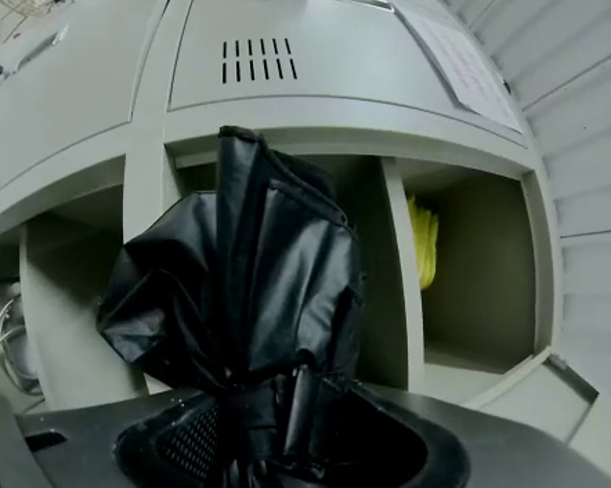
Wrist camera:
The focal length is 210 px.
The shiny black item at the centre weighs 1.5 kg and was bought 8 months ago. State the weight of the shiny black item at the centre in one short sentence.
The shiny black item weighs 1.5 kg.
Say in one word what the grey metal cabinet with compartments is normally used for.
Storage
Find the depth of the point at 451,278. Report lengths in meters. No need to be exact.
0.36
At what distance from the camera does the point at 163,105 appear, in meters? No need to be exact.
0.13
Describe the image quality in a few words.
Slightly soft, with strong fisheye distortion
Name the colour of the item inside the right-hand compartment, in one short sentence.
The item is yellow.
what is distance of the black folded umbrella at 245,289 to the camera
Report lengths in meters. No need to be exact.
0.07
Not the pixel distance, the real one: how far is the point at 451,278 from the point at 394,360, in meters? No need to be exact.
0.24
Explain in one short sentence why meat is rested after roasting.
Resting helps the meat keep its juices when it is cut.
